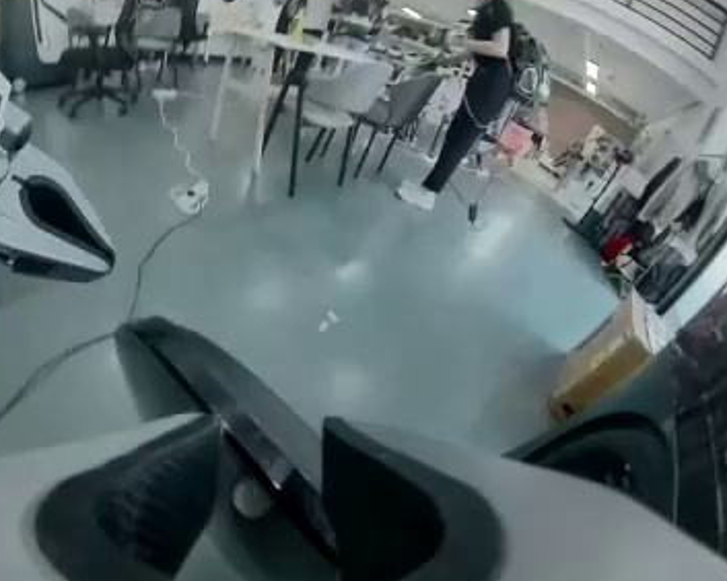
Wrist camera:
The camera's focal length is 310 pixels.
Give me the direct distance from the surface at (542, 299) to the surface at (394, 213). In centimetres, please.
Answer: 109.1 centimetres
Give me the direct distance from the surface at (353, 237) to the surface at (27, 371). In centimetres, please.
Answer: 145.3 centimetres
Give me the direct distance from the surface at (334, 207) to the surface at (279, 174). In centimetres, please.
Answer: 41.3 centimetres
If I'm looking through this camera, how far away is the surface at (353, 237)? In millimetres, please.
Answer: 1580 millimetres
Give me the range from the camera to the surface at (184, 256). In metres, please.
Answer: 1.047 metres
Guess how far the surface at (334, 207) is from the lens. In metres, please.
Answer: 1.725 metres
